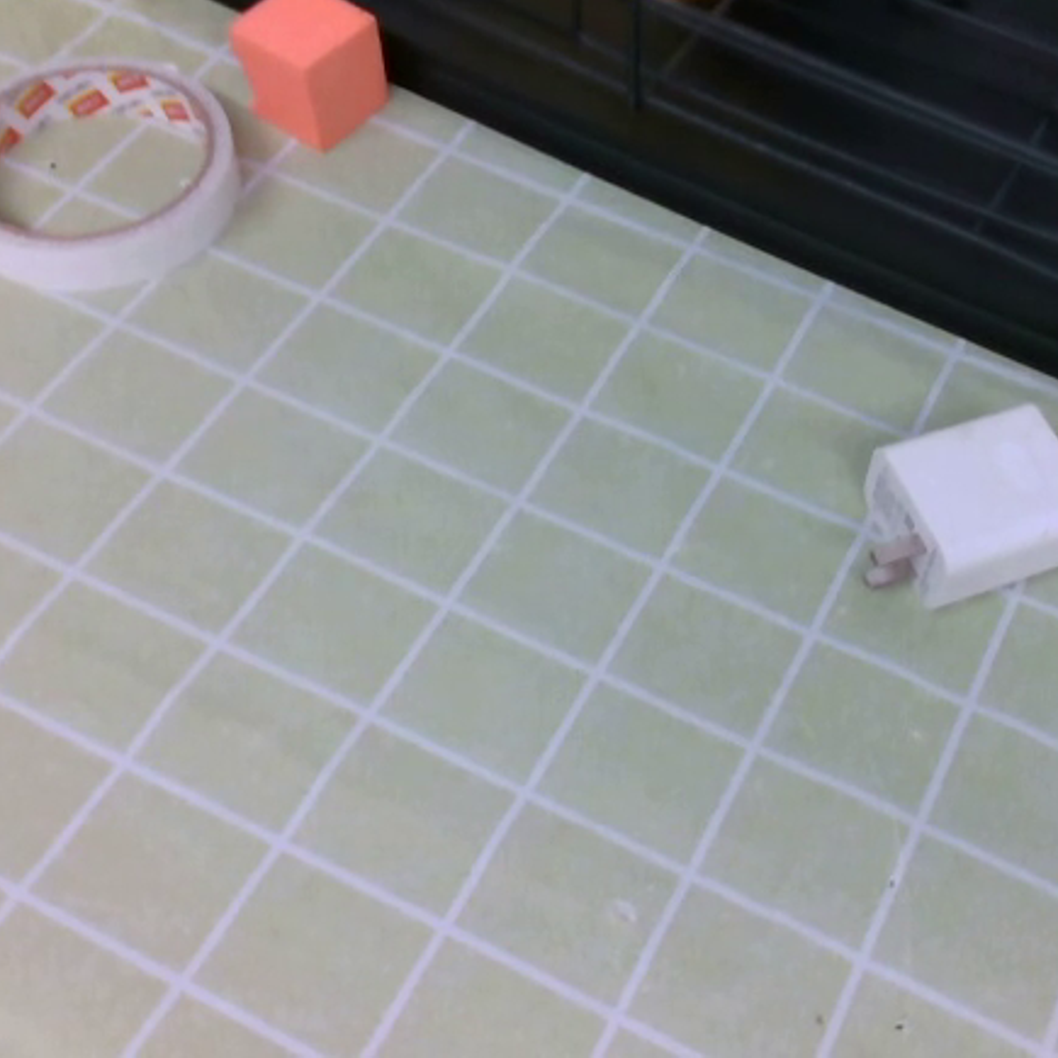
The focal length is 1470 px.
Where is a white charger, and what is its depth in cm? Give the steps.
Location: (981, 507)
Edge pixels: (947, 430), (999, 584)
Span in pixels = sqrt((999 - 947)^2 + (584 - 430)^2) = 163 px
Real span ≈ 4.9 cm
Depth = focal length * real span / span in pixels = 1470 * 4.9 / 163 = 44.2 cm
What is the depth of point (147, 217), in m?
0.488
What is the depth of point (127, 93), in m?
0.532
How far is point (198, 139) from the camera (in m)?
0.525
